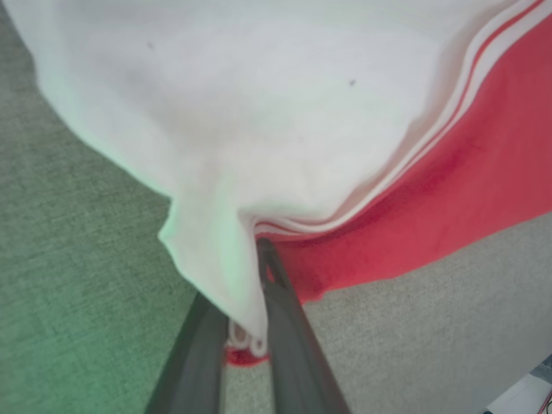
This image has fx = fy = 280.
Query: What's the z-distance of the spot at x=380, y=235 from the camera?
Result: Around 0.104 meters.
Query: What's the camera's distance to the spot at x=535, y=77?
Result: Around 0.118 meters.
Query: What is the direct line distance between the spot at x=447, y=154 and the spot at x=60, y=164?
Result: Around 0.126 meters.
